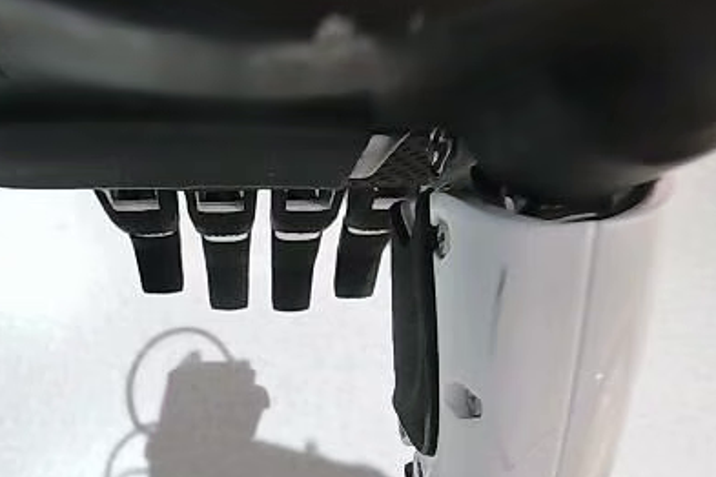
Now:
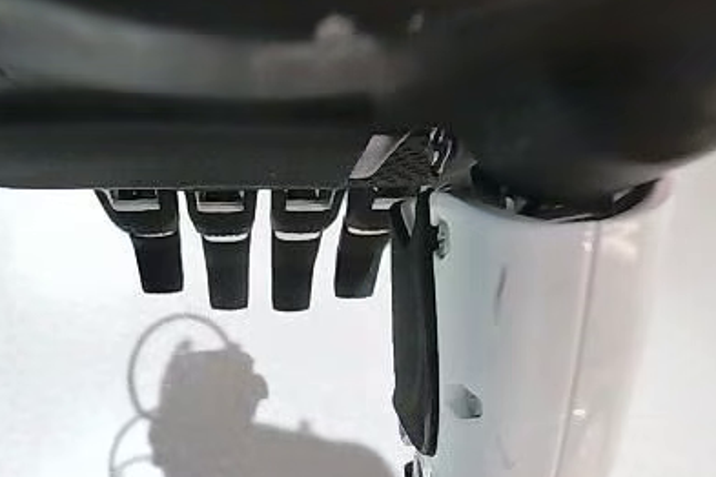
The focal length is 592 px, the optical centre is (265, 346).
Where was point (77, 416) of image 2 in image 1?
[22, 432]
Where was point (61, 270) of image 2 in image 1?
out of view
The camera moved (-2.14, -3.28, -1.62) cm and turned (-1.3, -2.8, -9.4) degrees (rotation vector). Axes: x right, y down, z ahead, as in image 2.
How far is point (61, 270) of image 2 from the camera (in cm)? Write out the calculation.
Same point in image 1: out of view, so can't triangulate
Depth by eye ≈ 54.9 cm
